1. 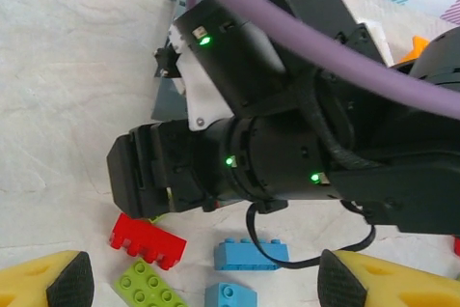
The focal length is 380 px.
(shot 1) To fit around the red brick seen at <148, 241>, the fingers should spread 3.3 centimeters.
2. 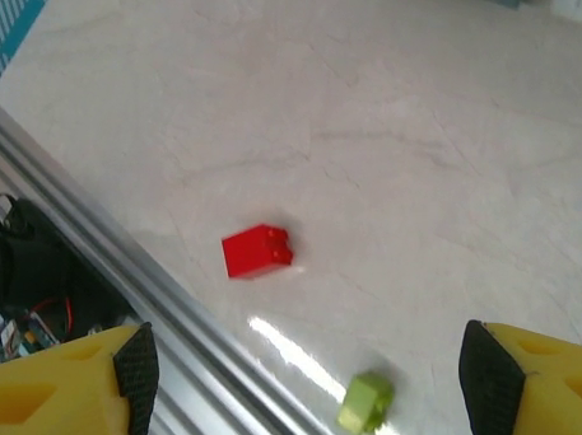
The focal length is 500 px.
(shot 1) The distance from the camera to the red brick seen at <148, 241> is 32.7 centimeters.
